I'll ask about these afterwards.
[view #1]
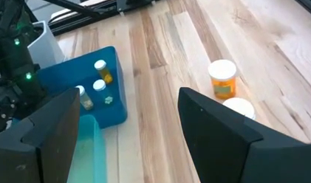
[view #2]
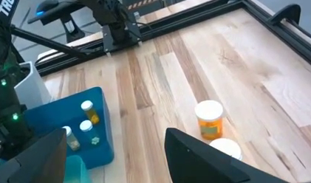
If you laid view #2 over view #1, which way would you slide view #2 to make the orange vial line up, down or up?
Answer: up
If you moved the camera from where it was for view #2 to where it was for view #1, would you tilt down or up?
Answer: down
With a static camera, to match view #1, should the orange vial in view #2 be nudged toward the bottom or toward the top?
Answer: toward the top
